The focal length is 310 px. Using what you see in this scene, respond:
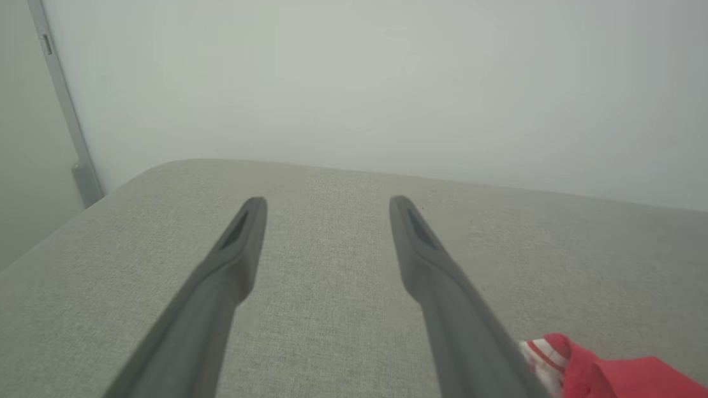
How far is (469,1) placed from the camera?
0.503 metres

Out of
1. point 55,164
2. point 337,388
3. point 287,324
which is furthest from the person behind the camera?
point 55,164

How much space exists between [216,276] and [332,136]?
589 millimetres

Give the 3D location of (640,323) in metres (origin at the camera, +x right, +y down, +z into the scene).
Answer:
(0.239, 0.105, 0.267)

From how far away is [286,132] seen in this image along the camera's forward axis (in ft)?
2.115

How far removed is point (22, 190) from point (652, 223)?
1105mm

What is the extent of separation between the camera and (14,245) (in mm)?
603

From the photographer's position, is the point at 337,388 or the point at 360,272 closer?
the point at 337,388

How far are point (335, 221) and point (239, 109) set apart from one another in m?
0.407

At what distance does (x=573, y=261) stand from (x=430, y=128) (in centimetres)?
35.7

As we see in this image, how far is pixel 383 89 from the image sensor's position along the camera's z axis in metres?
0.583

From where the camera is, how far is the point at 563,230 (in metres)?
0.379

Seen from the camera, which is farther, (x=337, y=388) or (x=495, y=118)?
(x=495, y=118)

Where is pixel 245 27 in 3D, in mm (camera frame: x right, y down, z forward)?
(-200, -318, 552)

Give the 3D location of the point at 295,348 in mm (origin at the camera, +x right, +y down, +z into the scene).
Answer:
(-42, 106, 226)

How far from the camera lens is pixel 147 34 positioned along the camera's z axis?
1.883 feet

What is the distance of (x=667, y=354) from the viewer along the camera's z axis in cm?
24.3

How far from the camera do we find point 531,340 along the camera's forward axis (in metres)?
0.247

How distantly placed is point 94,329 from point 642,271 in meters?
0.502

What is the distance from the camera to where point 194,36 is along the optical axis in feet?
1.858

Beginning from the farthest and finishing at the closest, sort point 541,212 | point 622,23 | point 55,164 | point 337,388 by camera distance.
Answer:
point 55,164, point 622,23, point 541,212, point 337,388

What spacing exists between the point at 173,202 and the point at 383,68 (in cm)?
41.5

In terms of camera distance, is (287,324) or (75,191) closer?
(287,324)
